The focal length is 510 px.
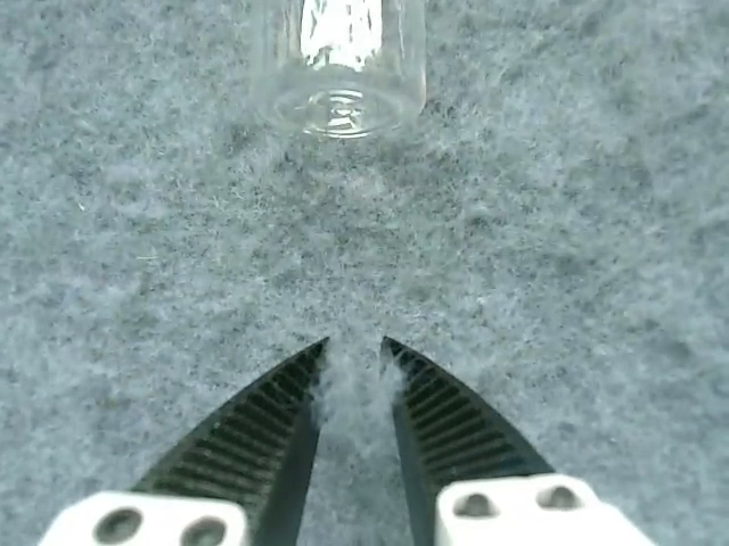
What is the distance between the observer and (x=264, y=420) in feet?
0.333

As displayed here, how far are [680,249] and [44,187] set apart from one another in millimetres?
175

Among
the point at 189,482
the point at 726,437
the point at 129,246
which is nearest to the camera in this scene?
the point at 189,482

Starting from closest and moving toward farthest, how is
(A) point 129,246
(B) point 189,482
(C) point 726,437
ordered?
(B) point 189,482 → (C) point 726,437 → (A) point 129,246

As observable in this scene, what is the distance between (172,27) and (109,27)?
0.065ft

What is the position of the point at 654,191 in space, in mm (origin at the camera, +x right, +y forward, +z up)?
(74, 131, 20)

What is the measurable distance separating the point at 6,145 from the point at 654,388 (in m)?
0.192

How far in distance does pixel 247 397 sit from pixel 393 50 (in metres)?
0.099

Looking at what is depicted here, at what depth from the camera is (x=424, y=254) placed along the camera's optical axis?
0.137m

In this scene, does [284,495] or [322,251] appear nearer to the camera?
[284,495]

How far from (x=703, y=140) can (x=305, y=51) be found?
107mm

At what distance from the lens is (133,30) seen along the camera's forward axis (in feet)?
0.499

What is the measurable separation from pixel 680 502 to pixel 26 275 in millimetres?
184

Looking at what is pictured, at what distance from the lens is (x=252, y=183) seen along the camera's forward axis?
0.144 m

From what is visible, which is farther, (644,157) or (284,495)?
(644,157)

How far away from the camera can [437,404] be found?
10.7cm

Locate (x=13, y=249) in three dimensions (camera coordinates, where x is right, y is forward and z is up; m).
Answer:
(-0.102, 0.150, 0.006)

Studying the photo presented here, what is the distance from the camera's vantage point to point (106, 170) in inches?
5.87

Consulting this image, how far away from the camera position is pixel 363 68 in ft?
0.465

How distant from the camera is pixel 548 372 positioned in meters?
0.130

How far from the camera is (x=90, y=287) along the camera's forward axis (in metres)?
0.146

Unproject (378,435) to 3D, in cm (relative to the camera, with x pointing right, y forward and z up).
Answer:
(0.4, 13.4, -4.2)
